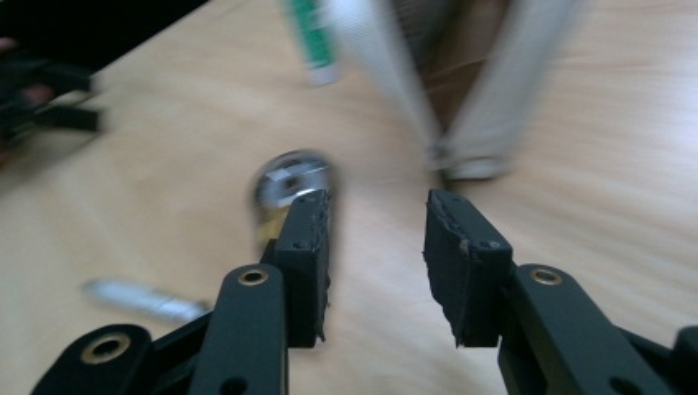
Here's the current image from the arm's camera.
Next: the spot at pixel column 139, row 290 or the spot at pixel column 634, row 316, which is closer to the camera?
the spot at pixel column 634, row 316
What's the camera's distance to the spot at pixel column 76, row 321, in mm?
191 mm
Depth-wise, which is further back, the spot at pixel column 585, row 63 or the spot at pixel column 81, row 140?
the spot at pixel column 81, row 140
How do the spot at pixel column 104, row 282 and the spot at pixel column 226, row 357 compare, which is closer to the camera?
the spot at pixel column 226, row 357
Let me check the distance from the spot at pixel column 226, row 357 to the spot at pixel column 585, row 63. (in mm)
248 mm
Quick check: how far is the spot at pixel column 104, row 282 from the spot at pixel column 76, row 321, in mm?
23 mm
